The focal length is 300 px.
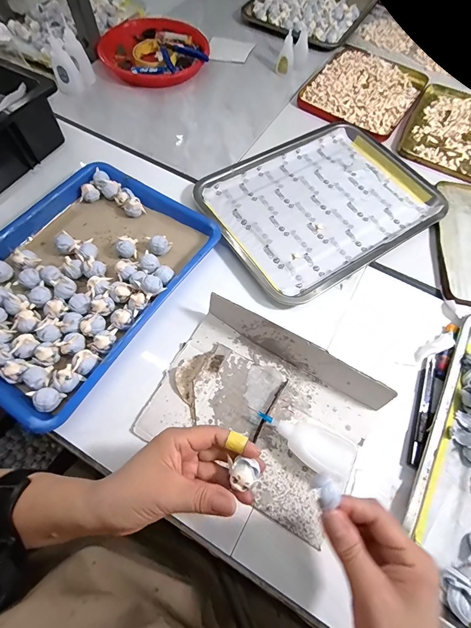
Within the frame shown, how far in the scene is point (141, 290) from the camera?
37.3 centimetres

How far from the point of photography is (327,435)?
31.4 cm

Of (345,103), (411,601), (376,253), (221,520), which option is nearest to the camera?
(411,601)

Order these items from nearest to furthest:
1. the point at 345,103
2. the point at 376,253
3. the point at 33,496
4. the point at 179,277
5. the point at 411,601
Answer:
1. the point at 411,601
2. the point at 33,496
3. the point at 179,277
4. the point at 376,253
5. the point at 345,103

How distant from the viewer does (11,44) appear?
0.602 m

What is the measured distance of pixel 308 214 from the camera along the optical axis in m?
0.470

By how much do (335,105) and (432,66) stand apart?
27.6 centimetres

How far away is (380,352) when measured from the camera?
0.388m

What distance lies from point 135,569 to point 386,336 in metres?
0.378

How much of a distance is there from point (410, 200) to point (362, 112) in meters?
0.208

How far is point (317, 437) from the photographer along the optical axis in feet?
1.024

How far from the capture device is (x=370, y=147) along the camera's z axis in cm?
53.5

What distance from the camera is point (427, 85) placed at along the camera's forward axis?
60.9cm

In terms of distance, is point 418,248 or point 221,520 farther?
point 418,248

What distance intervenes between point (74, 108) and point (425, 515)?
855 mm

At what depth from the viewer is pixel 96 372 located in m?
0.332

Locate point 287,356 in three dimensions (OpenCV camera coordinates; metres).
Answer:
(0.062, 0.050, 0.360)

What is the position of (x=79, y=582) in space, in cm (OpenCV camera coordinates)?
(-12.1, 20.9, 23.6)

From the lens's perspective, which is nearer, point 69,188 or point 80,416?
point 80,416

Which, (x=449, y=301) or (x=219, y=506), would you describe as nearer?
(x=219, y=506)

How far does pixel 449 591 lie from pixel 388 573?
137mm

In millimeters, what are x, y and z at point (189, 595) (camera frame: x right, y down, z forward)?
(-43, 263, 282)

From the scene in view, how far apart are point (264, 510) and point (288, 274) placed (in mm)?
282
